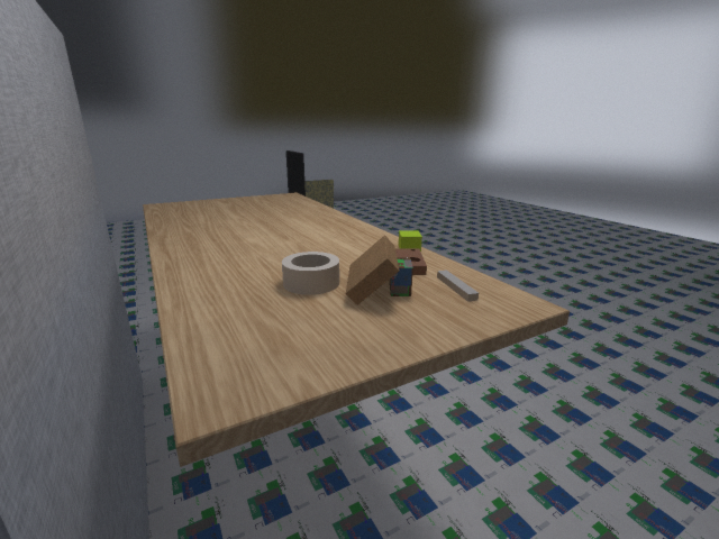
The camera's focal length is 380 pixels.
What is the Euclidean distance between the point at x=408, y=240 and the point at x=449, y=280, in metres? 0.229 metres
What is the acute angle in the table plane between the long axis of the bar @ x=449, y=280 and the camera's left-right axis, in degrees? 74°
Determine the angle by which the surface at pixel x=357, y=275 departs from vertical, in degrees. 47°
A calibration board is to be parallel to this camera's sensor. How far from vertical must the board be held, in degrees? 21°
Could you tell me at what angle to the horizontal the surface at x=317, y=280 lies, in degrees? 90°
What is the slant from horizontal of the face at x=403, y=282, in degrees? 90°
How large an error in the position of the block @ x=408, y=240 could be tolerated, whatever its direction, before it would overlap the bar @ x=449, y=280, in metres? 0.169 metres
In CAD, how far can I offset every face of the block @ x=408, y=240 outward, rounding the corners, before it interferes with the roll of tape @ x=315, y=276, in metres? 0.232 metres
